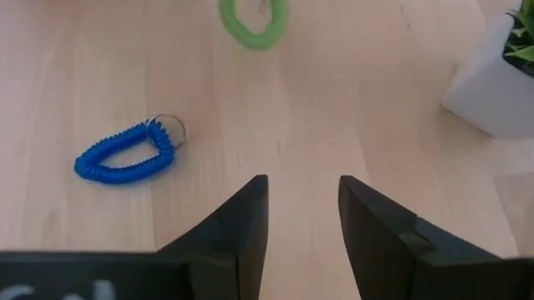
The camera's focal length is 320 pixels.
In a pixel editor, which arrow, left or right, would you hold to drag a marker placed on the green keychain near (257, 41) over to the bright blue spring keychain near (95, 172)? left
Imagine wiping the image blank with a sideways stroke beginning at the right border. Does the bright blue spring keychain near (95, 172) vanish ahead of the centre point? no
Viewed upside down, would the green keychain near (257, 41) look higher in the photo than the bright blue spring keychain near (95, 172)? no
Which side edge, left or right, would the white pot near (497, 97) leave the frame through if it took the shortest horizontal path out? right
